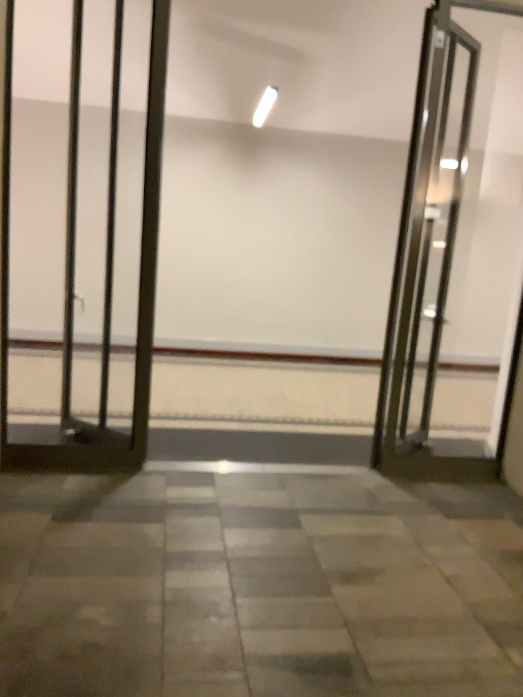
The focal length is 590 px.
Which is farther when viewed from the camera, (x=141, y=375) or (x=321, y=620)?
(x=141, y=375)

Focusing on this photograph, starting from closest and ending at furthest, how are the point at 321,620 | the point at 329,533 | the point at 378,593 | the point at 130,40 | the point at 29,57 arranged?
the point at 321,620, the point at 378,593, the point at 329,533, the point at 29,57, the point at 130,40

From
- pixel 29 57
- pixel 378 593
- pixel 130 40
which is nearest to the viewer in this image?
pixel 378 593

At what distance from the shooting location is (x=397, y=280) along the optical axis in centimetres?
396

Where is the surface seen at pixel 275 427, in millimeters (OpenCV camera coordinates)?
(119, 706, 4801)

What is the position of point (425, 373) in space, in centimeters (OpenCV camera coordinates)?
(131, 26, 468)

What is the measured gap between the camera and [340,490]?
150 inches

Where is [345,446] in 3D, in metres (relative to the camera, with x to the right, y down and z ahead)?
(0.66, 0.82, 4.56)

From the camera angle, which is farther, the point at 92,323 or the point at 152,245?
the point at 92,323

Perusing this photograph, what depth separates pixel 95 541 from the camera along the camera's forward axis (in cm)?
291

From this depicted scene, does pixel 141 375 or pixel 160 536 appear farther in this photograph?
pixel 141 375

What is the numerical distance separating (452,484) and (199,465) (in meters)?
1.75

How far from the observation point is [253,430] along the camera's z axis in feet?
15.4

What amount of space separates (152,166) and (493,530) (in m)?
2.99

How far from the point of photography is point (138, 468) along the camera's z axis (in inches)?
151

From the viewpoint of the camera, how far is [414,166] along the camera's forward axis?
3768mm

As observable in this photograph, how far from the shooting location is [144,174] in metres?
3.60

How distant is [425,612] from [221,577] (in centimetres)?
92

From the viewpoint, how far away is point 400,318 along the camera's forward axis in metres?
3.98

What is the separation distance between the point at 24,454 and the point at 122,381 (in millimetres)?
824

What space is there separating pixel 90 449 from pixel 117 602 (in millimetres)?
1605

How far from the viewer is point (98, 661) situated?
2105 millimetres

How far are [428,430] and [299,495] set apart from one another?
1618 millimetres
